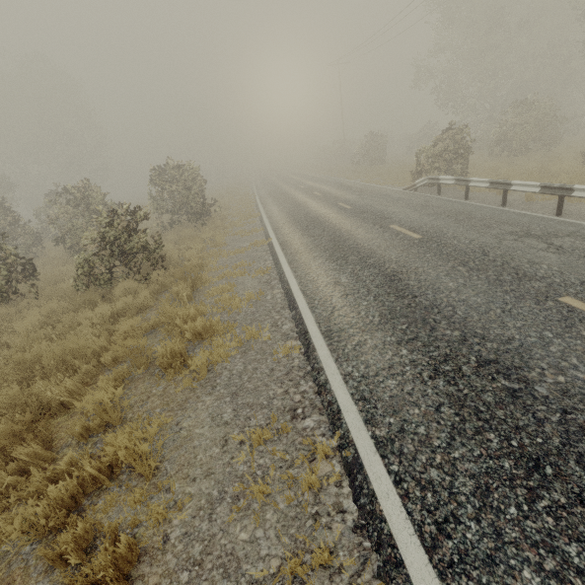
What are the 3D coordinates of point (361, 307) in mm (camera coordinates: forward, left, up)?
(5587, -1238, -266)

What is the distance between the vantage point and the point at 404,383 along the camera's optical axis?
3723 mm

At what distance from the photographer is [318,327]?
5.35 meters

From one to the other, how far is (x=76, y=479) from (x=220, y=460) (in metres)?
1.48

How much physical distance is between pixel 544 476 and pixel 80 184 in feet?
57.3

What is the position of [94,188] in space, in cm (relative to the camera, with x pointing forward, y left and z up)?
(1521, 932, 487)

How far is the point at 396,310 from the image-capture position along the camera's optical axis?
17.2ft

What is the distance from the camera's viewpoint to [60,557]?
2749 mm

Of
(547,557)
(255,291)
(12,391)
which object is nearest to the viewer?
(547,557)

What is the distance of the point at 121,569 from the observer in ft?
8.49

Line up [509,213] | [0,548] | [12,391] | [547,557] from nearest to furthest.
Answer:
[547,557]
[0,548]
[12,391]
[509,213]

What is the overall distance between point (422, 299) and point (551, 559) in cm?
376

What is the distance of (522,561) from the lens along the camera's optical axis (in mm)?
2046

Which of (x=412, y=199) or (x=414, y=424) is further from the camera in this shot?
(x=412, y=199)

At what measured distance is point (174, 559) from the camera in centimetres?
267

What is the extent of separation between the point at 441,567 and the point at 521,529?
0.65 metres

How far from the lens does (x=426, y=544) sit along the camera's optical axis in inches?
89.5

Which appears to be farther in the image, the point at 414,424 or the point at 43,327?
the point at 43,327

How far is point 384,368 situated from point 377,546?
6.48ft

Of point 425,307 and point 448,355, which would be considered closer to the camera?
point 448,355

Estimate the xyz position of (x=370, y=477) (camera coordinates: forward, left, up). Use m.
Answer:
(2.82, -0.71, -1.68)
